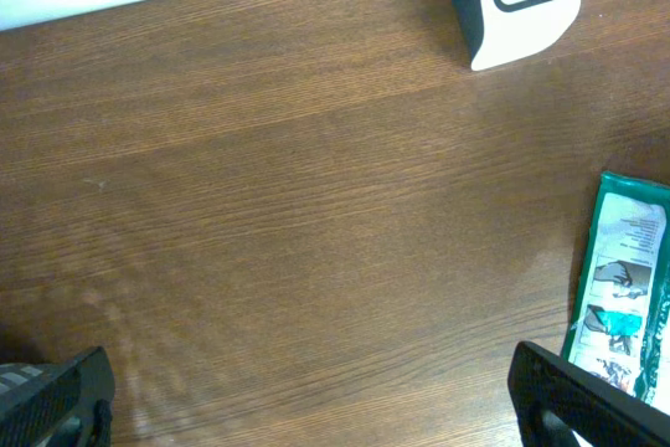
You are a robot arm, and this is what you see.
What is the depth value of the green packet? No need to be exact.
~38 cm.
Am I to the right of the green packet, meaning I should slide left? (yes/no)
No.
